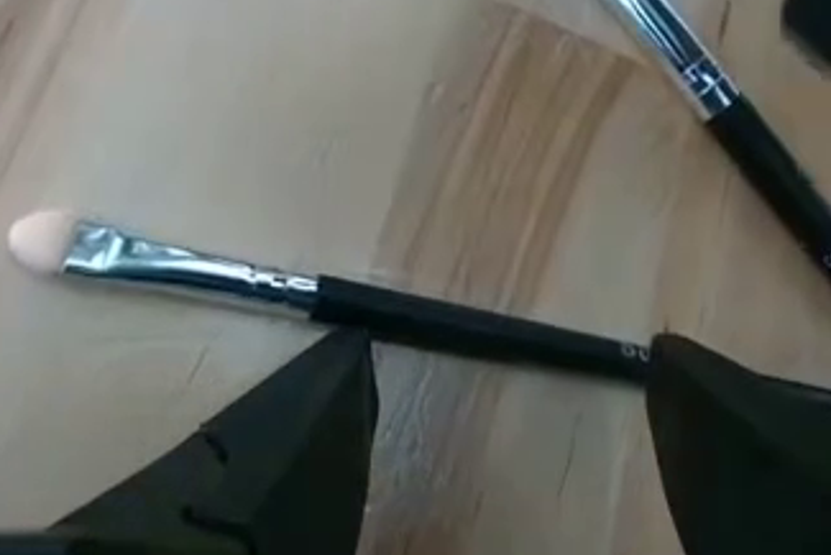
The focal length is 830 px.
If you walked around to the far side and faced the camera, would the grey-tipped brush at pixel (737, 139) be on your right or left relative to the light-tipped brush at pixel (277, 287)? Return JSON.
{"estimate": "left"}

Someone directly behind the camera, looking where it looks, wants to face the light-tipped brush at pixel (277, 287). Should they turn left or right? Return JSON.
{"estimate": "left"}

